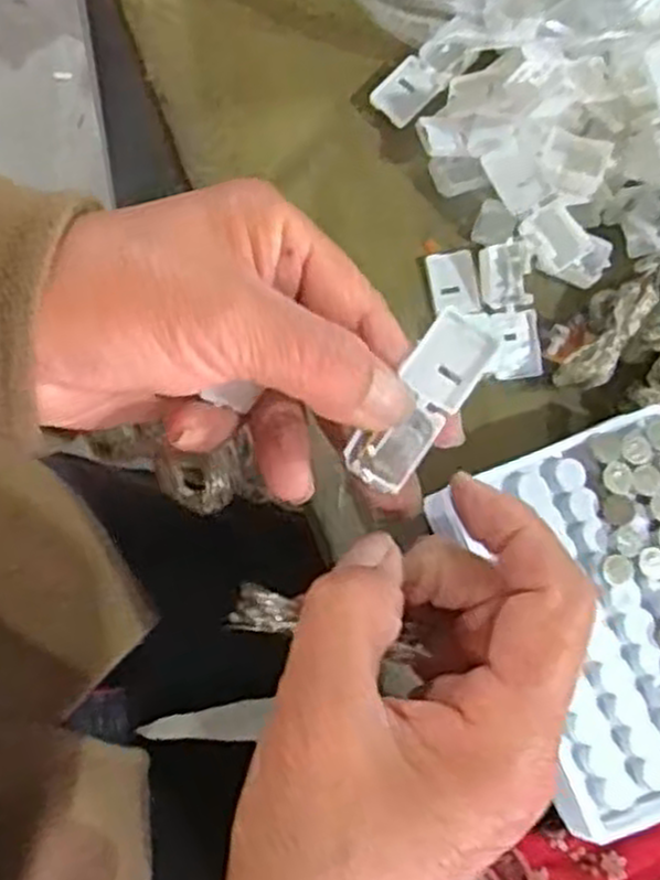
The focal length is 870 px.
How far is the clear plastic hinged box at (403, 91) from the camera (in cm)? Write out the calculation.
Edge pixels: (382, 114), (431, 67)
True size ~ 2.8 cm
Apparent size = sqrt((431 - 382)**2 + (114 - 67)**2) = 68 px
Depth = focal length * true size / apparent size = 870 * 2.8 / 68 = 35.8 cm
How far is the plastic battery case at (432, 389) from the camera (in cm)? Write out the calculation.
Edge pixels: (477, 321), (363, 484)
True size ~ 5.6 cm
Apparent size = sqrt((477 - 363)**2 + (484 - 321)**2) = 199 px
Depth = focal length * true size / apparent size = 870 * 5.6 / 199 = 24.5 cm
